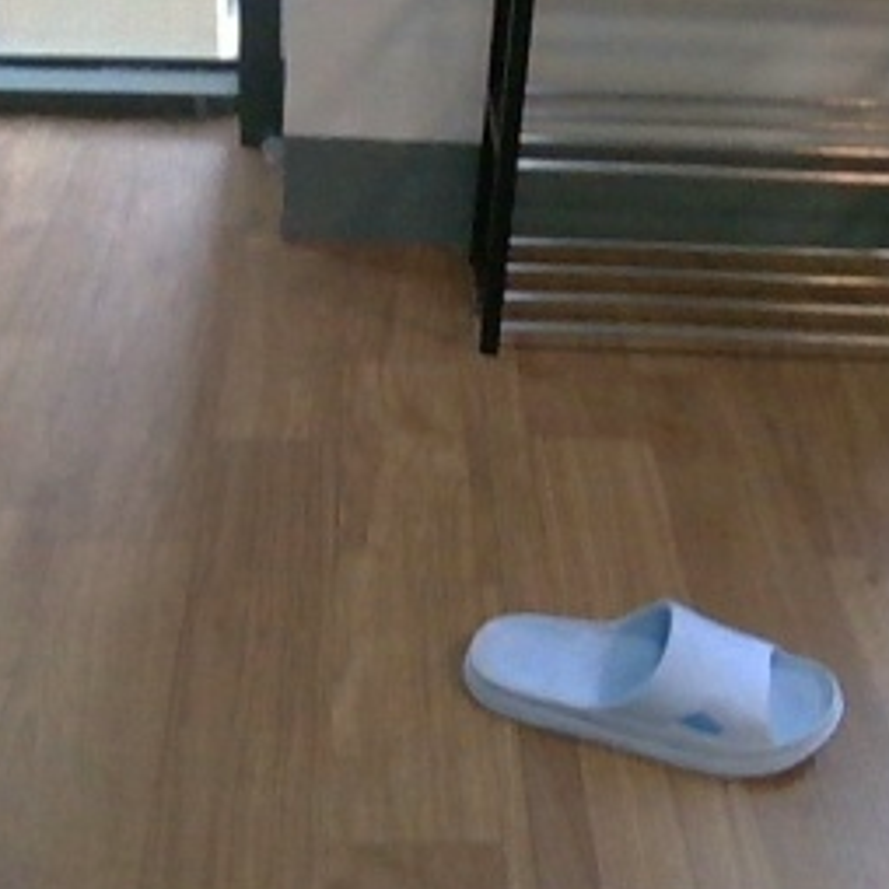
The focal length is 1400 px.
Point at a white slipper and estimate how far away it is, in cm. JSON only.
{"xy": [670, 687], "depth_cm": 82.6}
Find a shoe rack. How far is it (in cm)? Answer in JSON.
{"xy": [575, 285], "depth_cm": 134.8}
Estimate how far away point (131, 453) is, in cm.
110.5
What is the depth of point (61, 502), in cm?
104.8
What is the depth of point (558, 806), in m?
0.808
